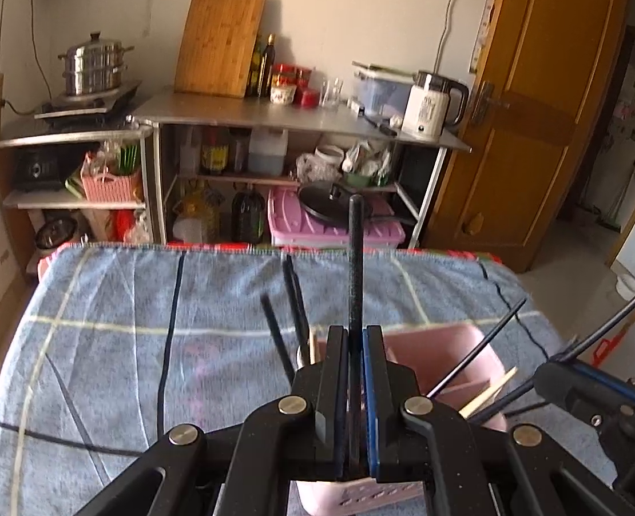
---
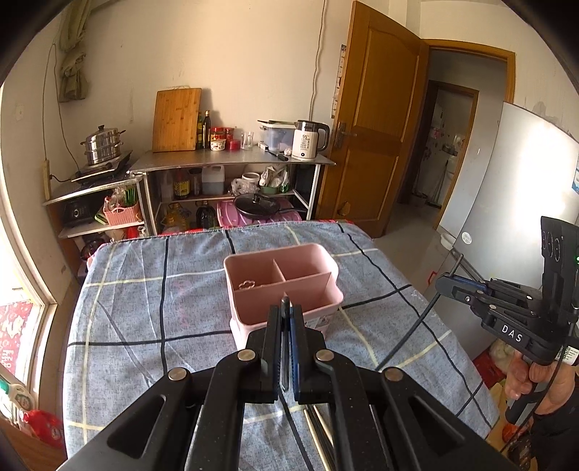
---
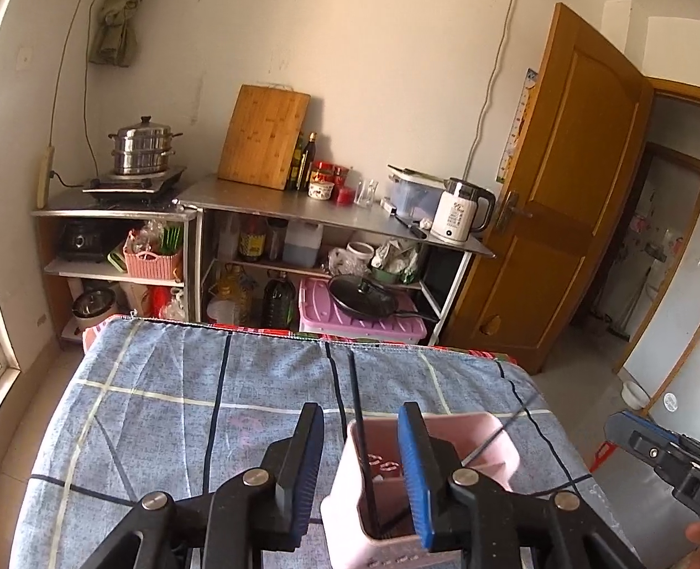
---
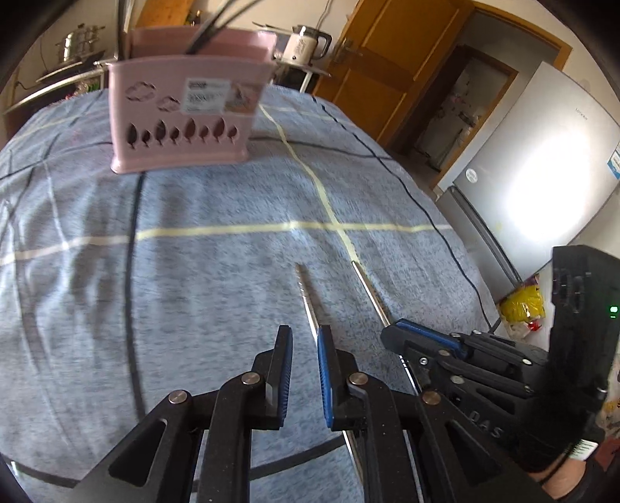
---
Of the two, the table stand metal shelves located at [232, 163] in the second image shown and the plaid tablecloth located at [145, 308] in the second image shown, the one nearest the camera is the plaid tablecloth.
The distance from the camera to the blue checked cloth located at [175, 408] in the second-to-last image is 14.2 in.
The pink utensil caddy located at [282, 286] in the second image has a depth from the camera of 11.6 in.
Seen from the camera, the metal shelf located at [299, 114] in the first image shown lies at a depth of 46.7 in.
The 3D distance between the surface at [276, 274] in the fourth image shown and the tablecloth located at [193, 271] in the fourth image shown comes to 2.2 in.
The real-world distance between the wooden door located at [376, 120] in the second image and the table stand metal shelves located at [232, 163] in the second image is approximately 41.2 in.
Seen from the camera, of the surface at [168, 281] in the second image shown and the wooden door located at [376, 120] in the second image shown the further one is the wooden door located at [376, 120] in the second image shown.
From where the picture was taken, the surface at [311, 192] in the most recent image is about 8.8 in away.
